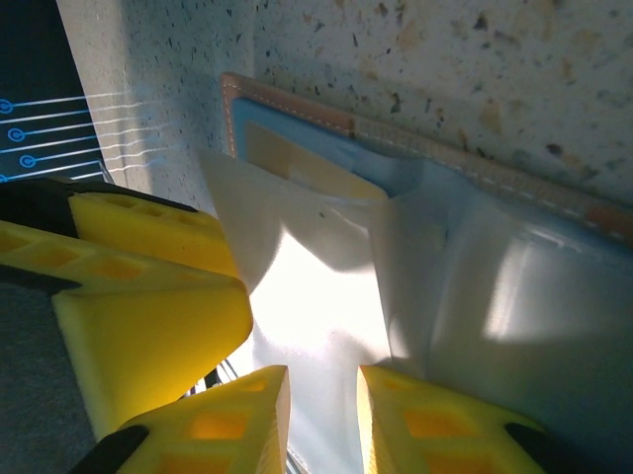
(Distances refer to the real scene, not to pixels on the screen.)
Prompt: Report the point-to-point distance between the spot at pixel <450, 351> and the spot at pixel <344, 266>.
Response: 28 millimeters

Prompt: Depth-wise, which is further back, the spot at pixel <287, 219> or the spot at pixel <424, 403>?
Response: the spot at pixel <287, 219>

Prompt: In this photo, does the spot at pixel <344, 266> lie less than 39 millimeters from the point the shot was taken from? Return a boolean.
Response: false

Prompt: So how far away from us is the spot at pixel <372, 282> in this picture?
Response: 82 millimeters

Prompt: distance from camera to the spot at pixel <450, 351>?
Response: 72 millimeters

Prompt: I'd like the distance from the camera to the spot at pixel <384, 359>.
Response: 89 millimeters

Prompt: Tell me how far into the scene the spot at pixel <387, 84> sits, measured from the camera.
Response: 72 millimeters

